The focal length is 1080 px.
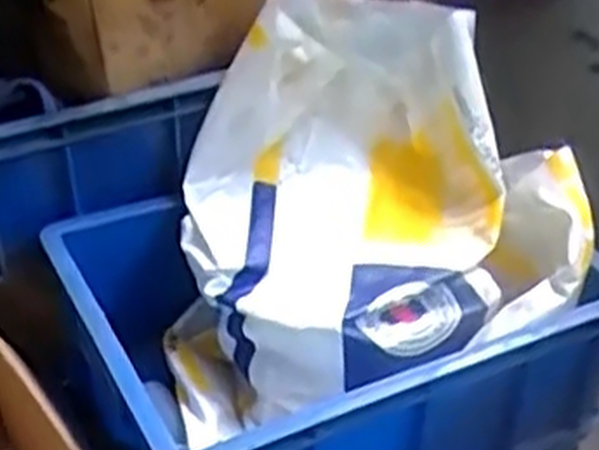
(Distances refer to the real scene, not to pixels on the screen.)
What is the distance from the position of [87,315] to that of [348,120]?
0.32 metres

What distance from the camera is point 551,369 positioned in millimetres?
828

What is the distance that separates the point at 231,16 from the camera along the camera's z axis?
89.4 cm

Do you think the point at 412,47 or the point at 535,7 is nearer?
the point at 412,47

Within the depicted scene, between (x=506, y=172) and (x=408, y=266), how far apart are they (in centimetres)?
12.5

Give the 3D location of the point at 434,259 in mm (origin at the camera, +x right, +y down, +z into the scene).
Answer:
(113, 29, 896)

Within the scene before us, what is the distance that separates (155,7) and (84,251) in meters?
0.21

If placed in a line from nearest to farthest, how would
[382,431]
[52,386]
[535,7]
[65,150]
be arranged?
1. [382,431]
2. [65,150]
3. [52,386]
4. [535,7]

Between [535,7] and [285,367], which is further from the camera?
[535,7]

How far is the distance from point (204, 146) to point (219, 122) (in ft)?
0.08

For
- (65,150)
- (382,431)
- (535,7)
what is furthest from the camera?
(535,7)

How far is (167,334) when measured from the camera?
0.95 meters

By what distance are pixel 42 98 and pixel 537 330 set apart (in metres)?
0.42

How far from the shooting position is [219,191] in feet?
2.98

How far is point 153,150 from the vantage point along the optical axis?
89.0cm

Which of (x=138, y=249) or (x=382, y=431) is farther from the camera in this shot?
(x=138, y=249)

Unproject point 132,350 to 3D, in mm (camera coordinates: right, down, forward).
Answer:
(-146, 110, 955)

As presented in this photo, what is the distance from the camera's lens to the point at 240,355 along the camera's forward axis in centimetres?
87.1

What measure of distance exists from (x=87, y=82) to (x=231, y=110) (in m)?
0.12

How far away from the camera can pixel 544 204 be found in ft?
2.82

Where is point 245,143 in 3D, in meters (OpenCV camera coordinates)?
(-0.044, -0.068, 0.893)

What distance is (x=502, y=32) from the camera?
1270 millimetres

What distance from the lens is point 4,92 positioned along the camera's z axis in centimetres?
87.5
